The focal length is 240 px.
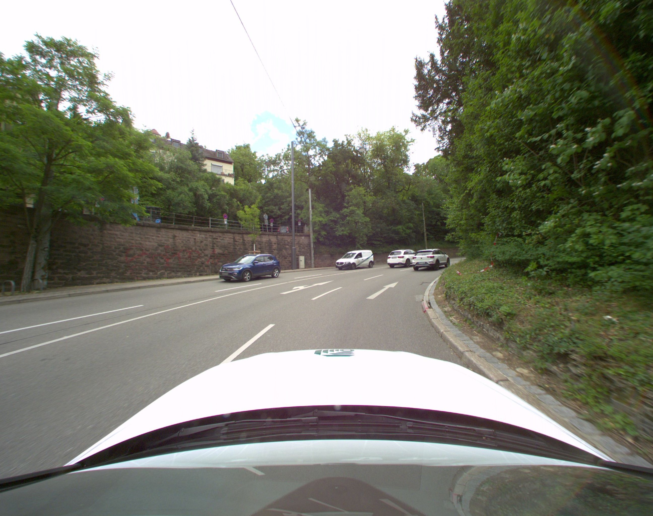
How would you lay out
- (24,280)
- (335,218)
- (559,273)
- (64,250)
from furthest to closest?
(335,218) > (64,250) > (24,280) > (559,273)

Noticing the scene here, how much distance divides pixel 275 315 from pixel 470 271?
6057 millimetres

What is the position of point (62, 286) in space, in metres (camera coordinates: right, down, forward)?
(-12.91, 1.44, 11.76)

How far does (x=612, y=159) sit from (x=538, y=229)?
3.94 ft

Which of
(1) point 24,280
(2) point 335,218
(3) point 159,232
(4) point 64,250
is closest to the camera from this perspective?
(1) point 24,280

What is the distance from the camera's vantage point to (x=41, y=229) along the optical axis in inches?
380

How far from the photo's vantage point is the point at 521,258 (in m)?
4.74

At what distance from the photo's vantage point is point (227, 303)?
776 centimetres

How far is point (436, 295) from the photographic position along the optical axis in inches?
321

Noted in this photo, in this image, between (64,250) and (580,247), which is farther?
(64,250)

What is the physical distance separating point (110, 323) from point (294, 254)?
66.9ft

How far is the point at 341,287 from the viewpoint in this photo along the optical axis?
1134cm

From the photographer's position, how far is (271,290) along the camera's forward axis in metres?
10.4

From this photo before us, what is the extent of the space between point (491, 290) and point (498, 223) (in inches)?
81.9

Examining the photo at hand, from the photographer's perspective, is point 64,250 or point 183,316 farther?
point 64,250

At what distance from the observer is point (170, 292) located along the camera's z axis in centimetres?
1030

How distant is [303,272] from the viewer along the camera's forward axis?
21.1 meters

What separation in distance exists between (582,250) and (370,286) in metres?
8.07

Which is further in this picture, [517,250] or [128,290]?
[128,290]

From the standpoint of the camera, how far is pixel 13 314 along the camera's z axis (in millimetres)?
6325

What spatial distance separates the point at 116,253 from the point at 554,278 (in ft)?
62.3

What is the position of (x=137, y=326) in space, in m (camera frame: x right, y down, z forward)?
(-4.19, 1.49, 5.29)

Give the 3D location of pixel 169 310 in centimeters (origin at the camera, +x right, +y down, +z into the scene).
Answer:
(-454, 149, 688)
